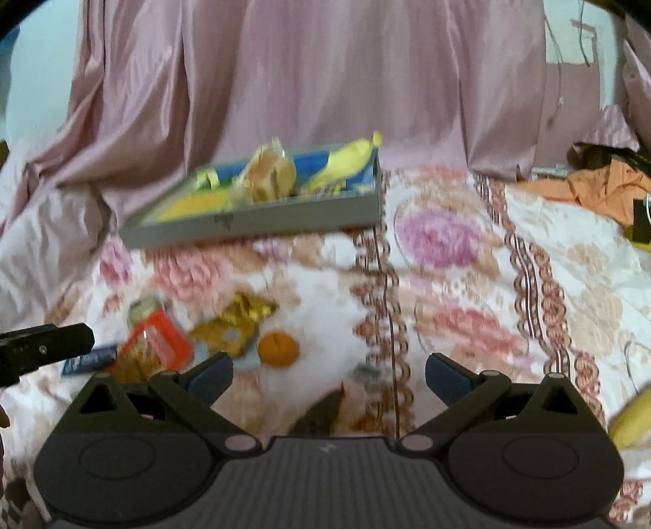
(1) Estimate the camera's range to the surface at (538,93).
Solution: ~16.5 in
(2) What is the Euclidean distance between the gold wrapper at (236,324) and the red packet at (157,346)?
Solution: ~4.0 in
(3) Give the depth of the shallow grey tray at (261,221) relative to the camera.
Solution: ~12.1 in
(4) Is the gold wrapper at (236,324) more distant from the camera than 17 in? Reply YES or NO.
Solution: NO
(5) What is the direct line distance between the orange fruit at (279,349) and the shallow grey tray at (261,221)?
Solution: ~5.3 in
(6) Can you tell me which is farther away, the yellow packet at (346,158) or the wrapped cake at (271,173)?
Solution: the yellow packet
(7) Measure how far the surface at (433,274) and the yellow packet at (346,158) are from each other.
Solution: ~10.8 in
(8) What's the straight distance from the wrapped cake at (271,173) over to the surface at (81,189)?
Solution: ~16.6 in
